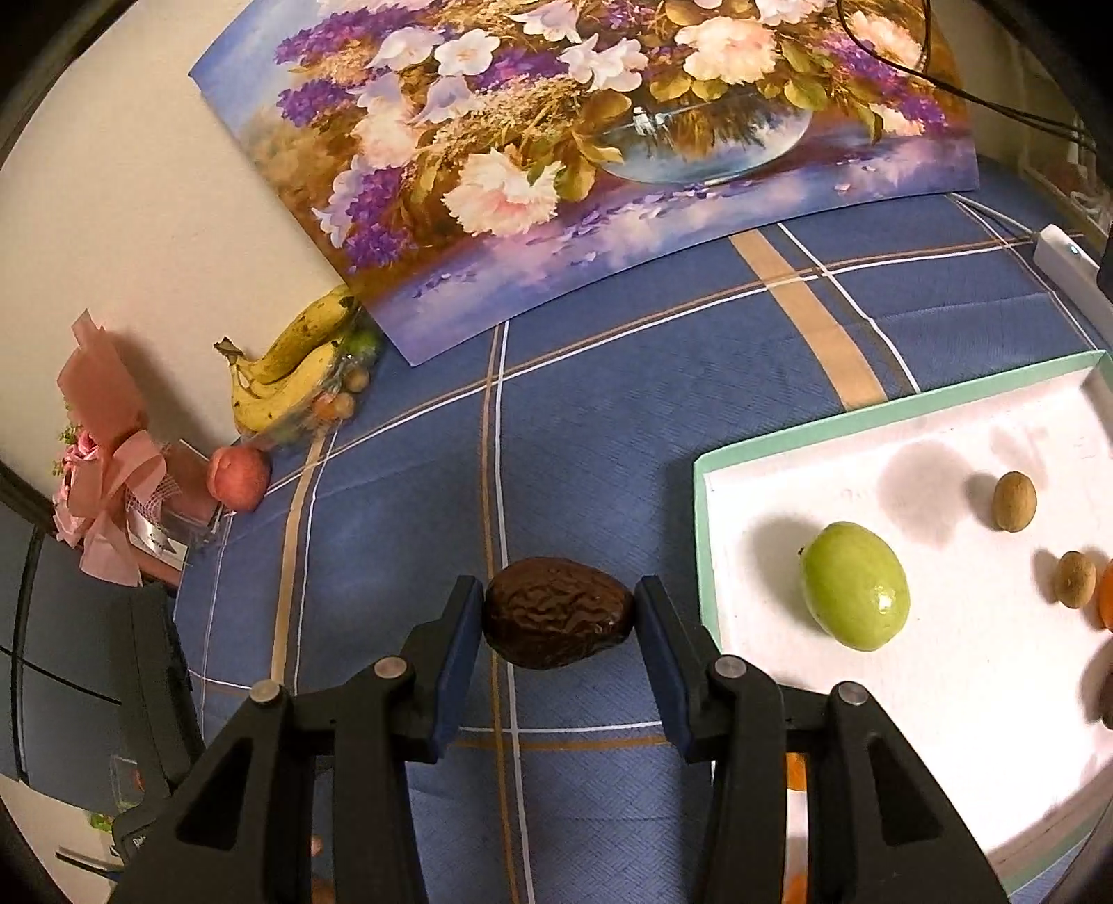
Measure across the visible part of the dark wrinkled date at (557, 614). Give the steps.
Actual size ≈ 3.1 cm
Edge pixels: (556, 667), (560, 558)
Apparent size = sqrt((560 - 556)^2 + (667 - 558)^2) = 109 px
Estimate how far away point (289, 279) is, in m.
0.35
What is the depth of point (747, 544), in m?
0.17
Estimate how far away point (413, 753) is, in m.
0.06
